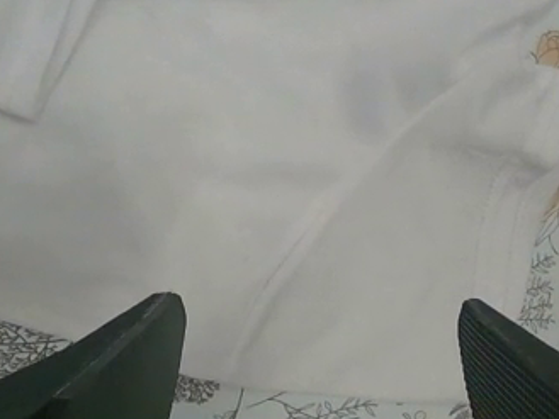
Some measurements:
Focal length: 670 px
(1) Which is nearer to us in this shot, the spot at <26, 282> or the spot at <413, 363>?
Solution: The spot at <26, 282>
(2) From this vantage point, how far off is the spot at <199, 92>? No need to be exact.
Solution: ~25cm
(3) Find the distance between the spot at <107, 61> and the camera. No need to be exact.
Solution: ~23cm
(4) Which is the more faraway one, the spot at <220, 216> or the spot at <493, 402>?
Solution: The spot at <220, 216>
(5) Estimate depth: the spot at <554, 129>. No need to be exact.
Solution: ~29cm
(6) how far the spot at <493, 402> from the spot at <26, 282>
No need to be exact.
Solution: ~18cm
